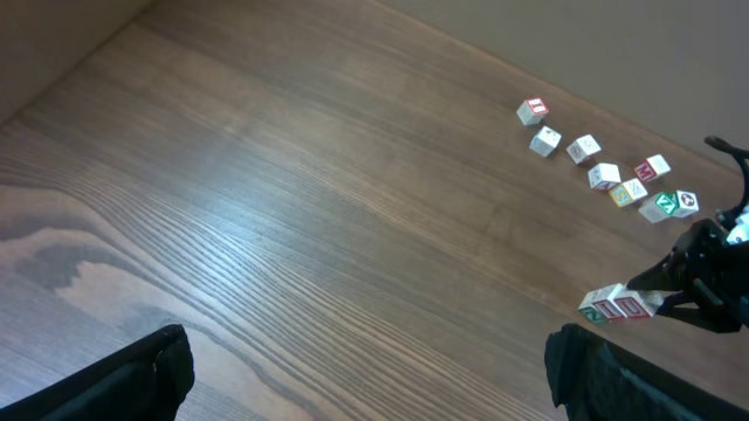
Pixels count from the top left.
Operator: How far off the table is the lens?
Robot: 0.471 m
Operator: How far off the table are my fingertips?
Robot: 0.371 m
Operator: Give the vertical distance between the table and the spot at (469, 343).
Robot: 0.000 m
